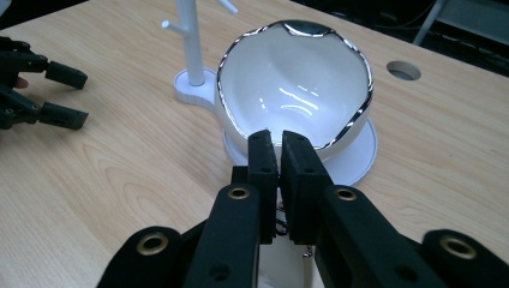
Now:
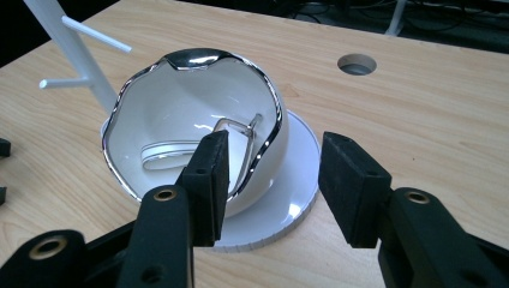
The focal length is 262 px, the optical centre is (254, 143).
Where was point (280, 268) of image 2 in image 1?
hidden
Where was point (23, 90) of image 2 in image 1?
[89, 33]
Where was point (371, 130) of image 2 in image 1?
[415, 126]
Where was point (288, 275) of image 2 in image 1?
hidden
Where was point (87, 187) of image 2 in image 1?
[159, 128]
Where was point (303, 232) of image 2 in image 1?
hidden
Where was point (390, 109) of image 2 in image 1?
[432, 113]
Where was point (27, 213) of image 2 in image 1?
[104, 139]
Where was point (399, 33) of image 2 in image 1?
hidden
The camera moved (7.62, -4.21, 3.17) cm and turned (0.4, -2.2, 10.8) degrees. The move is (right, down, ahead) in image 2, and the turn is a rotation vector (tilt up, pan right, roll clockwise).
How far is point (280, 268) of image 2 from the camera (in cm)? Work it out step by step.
In image 1: hidden, so can't triangulate
Depth by eye ≈ 20.2 cm
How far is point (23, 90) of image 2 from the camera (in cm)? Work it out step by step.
In image 1: (89, 33)
Lens distortion: small
Without the rotation = (89, 33) rotated by (-0.4, 2.2, -10.8) degrees = (86, 69)
Parallax in x = 86 − 23 = 63 px
Pixels from centre = 86 − 254 = -168 px
Depth = (focal length × move right − pixels from centre × move ahead) ÷ parallax = (262 × 7.62 − (-168) × 3.17) ÷ 63 = (1996.44 − (-532.56)) ÷ 63 = 2529 ÷ 63 = 40.1 cm
